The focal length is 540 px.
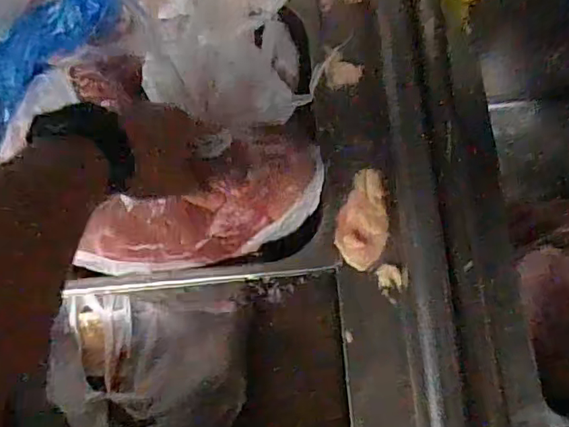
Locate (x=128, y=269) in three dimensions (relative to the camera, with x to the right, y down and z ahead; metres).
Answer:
(-0.149, 0.054, 0.551)

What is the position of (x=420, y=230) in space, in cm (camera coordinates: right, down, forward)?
(12.5, 1.6, 48.1)

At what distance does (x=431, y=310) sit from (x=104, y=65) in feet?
1.325

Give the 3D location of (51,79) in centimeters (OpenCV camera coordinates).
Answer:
(-23.2, -13.5, 58.9)

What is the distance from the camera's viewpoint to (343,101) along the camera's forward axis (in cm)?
58.5

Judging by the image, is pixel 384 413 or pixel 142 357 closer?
pixel 384 413

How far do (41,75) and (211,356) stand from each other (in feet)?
1.283

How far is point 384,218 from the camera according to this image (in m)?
0.536

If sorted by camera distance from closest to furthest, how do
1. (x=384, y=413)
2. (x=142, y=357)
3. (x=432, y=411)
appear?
(x=432, y=411), (x=384, y=413), (x=142, y=357)

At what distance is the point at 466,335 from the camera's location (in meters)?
0.479

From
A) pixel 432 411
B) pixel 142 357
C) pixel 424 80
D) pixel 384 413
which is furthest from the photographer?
pixel 142 357

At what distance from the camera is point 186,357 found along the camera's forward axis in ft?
2.412

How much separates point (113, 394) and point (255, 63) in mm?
451

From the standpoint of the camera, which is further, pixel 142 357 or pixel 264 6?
pixel 142 357

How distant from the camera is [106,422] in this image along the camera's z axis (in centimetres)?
70.9

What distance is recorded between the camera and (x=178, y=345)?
0.738 m

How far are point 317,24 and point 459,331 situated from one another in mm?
369

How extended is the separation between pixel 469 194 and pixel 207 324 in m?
0.397

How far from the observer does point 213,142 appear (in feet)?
1.688

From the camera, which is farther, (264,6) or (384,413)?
(264,6)

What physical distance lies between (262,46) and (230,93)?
0.220 ft

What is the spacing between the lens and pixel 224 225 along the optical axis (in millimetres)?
524

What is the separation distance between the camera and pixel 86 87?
1.903 ft
